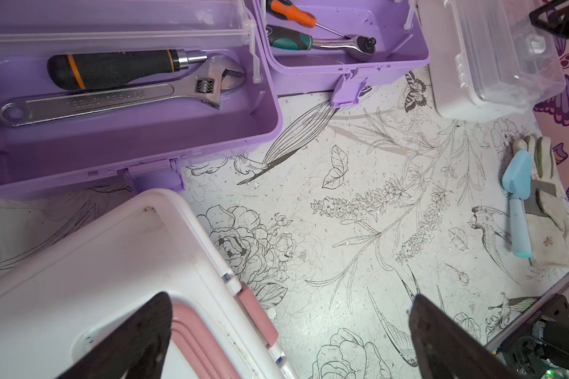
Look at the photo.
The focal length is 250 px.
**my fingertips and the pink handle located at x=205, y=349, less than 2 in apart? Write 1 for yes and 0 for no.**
0

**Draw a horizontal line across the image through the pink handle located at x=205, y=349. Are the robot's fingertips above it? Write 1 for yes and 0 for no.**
1

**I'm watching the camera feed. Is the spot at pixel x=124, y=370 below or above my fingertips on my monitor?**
below

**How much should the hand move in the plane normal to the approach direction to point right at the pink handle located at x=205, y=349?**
2.2 in to the left, 3.1 in down

